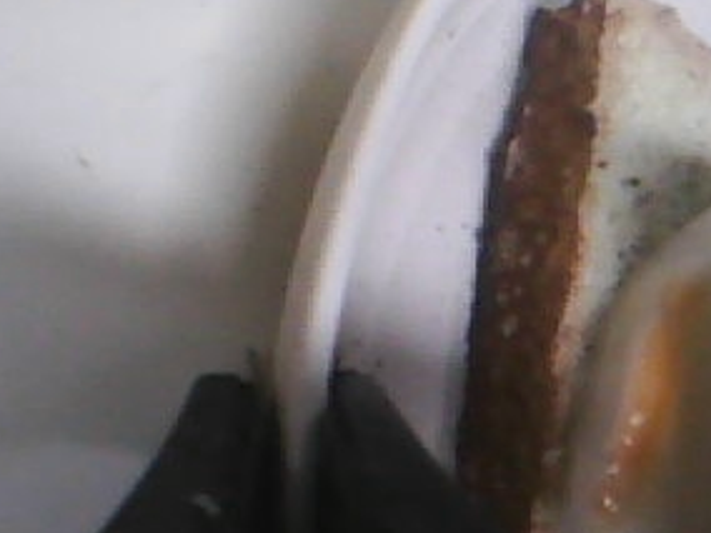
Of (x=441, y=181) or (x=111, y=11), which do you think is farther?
(x=441, y=181)

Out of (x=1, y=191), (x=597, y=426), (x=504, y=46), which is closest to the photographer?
(x=1, y=191)

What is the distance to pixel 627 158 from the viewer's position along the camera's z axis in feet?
0.50

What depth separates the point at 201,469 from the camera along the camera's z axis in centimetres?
10.1

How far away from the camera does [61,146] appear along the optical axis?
0.417 ft

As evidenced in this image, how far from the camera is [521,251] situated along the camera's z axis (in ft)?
0.51

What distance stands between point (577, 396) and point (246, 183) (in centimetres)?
4.6

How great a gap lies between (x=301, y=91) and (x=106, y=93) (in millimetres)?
28

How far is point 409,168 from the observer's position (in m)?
0.15

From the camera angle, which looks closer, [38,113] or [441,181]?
[38,113]

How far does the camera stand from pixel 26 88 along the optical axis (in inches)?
4.88

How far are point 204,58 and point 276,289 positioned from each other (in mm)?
29

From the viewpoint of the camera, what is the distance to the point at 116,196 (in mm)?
132

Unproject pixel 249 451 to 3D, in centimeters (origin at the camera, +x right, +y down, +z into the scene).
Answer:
(-0.9, 1.6, 10.8)

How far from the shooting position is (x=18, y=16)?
4.84 inches

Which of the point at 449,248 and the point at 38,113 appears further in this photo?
the point at 449,248

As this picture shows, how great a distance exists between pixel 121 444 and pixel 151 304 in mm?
15

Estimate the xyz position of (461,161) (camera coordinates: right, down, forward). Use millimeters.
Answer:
(14, -14, 159)

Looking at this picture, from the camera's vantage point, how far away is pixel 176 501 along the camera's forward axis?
9.5 cm

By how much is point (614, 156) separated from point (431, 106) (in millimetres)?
23

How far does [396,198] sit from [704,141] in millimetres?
41

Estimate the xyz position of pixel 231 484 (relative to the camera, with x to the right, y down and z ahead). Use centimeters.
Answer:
(-1.0, 1.7, 9.9)

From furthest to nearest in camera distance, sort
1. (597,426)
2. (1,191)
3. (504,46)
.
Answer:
(504,46) → (597,426) → (1,191)
